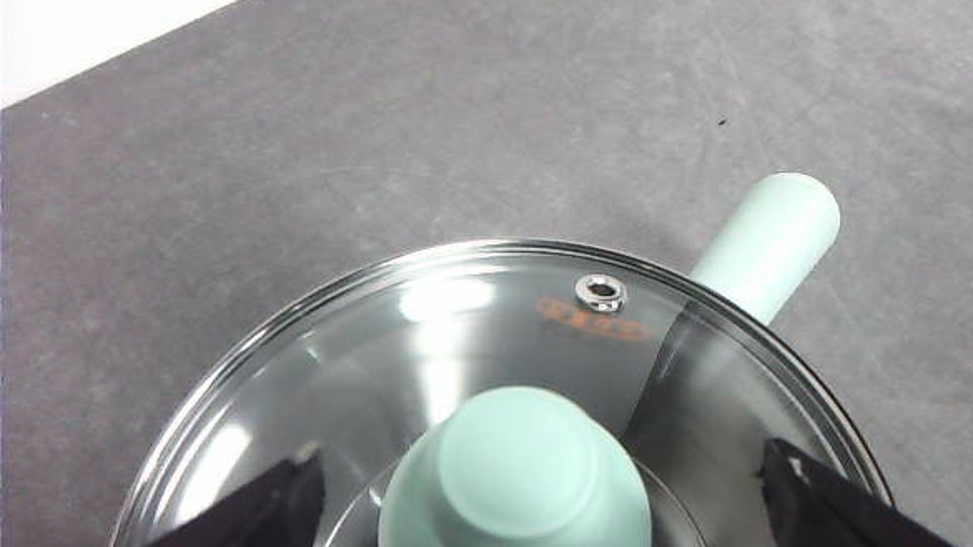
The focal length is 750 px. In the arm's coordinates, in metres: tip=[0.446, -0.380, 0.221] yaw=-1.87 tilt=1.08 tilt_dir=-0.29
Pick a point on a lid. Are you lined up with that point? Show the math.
Lid: at (378, 354)
Spot straight below the gripper: (551, 466)
Offset right in the image ~ -0.043 m
Offset up in the image ~ 0.052 m
Image right, in the arm's axes = (cos(yaw), sin(yaw)) = (cos(-1.87), sin(-1.87)) = (-0.295, -0.956)
Image up, in the arm's axes = (-sin(yaw), cos(yaw)) = (0.956, -0.295)
Move = offset right * image right + offset up * image up = -0.043 * (-0.295, -0.956) + 0.052 * (0.956, -0.295) = (0.062, 0.026) m
Target = tip + move = (0.446, -0.380) + (0.062, 0.026) = (0.508, -0.354) m
Length of the move = sqrt(0.062**2 + 0.026**2) = 0.067 m
Lined up (within 0.02 m)? 0.067 >= 0.02, so no
